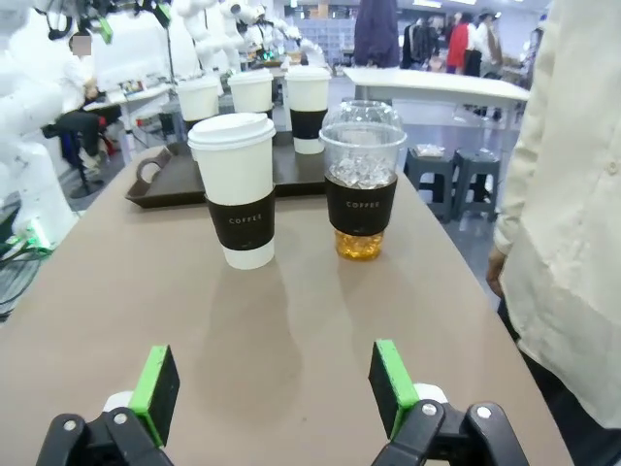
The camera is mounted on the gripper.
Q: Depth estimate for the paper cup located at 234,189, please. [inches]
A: Around 13.4 in.
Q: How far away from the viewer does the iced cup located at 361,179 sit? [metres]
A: Around 0.350 m.
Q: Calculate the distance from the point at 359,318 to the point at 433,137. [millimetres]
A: Around 3715 mm.
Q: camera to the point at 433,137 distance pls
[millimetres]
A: Around 3600 mm.
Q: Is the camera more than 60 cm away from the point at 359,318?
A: No.
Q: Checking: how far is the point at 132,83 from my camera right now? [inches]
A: Around 78.5 in.
